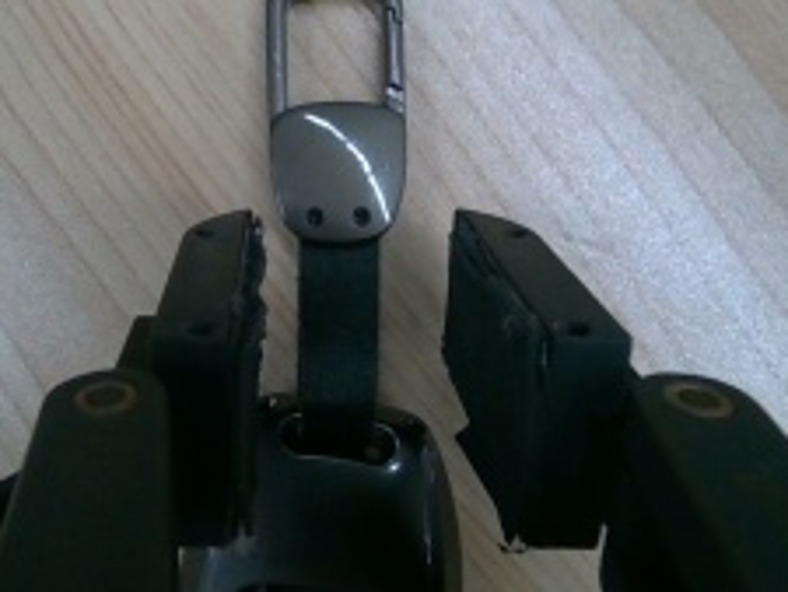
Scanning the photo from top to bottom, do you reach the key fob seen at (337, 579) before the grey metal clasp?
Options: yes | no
no
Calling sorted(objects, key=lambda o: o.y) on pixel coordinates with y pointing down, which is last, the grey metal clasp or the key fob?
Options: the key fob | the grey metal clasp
the key fob
